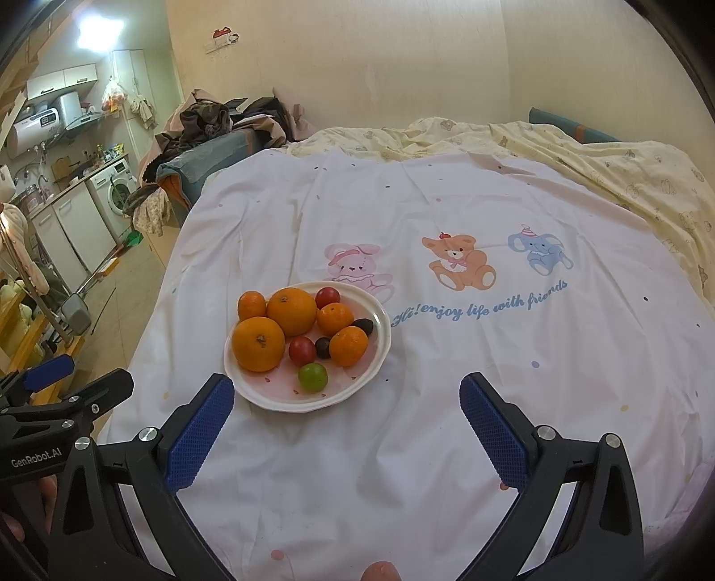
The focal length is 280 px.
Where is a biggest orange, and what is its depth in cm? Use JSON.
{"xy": [257, 339], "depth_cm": 27.9}
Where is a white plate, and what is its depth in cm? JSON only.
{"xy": [276, 390], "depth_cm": 28.4}
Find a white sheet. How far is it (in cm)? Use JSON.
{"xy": [388, 475], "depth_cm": 19.1}
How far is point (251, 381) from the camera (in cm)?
28.7
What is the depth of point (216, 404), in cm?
9.3
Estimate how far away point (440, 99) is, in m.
1.275
